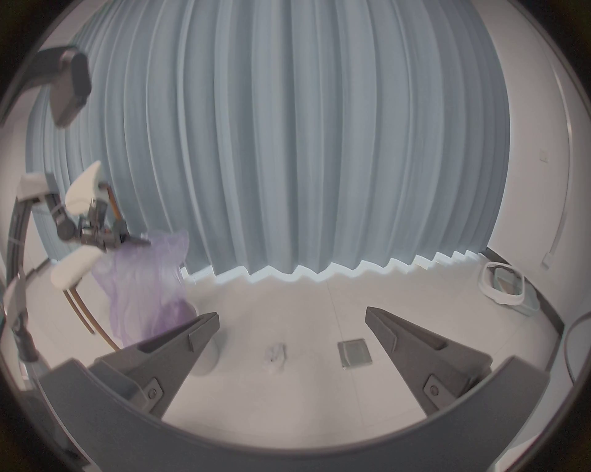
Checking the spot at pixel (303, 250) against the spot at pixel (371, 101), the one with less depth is the spot at pixel (371, 101).
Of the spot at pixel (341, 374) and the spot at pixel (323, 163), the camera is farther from the spot at pixel (323, 163).
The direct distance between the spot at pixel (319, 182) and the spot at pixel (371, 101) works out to 42.7cm.
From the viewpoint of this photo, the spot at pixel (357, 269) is 93.7cm away.
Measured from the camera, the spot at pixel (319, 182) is 66.6cm away.
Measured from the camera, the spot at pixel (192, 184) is 63.1cm away.
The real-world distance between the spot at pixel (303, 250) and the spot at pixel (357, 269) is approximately 37.2cm.
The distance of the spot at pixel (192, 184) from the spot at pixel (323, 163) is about 59.3cm.
